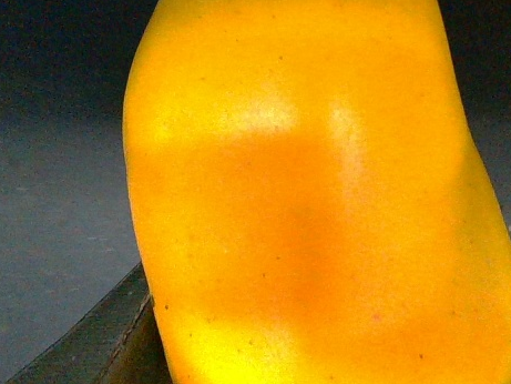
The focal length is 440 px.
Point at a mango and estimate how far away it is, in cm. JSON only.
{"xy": [317, 151], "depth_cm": 6.1}
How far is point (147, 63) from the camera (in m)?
0.069
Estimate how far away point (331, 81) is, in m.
0.061
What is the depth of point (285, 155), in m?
0.061
